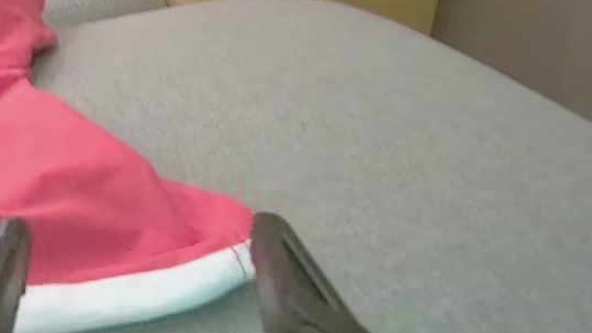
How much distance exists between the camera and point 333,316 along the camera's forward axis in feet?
0.28

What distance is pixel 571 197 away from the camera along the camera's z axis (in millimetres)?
265

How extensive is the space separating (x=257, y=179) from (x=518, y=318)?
106mm

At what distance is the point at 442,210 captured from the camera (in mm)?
244

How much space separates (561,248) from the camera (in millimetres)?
237

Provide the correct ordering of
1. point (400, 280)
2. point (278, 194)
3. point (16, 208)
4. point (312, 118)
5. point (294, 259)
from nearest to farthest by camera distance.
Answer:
point (294, 259) < point (16, 208) < point (400, 280) < point (278, 194) < point (312, 118)

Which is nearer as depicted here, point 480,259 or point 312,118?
point 480,259

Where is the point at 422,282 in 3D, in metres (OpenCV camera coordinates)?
(0.042, 0.041, 0.210)

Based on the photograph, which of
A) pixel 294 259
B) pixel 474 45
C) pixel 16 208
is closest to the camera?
pixel 294 259

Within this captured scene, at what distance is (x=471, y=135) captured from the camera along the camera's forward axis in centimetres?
29.7

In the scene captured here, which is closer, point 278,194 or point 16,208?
point 16,208

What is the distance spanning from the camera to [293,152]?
0.27 meters

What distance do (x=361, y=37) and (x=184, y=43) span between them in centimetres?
12.0

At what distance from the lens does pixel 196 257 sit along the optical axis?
186 millimetres

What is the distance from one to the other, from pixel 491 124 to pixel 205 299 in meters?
0.19

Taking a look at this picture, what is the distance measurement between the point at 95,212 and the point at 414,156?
0.497 ft

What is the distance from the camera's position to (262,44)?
37.1 centimetres

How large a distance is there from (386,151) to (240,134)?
0.07 metres

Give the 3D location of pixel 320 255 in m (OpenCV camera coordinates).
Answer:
(0.008, 0.033, 0.212)

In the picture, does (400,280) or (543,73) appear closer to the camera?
(400,280)

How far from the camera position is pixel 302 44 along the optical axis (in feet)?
1.23

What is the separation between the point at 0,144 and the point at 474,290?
0.19 m

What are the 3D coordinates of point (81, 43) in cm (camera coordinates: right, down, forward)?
(-14.6, -8.7, 36.1)
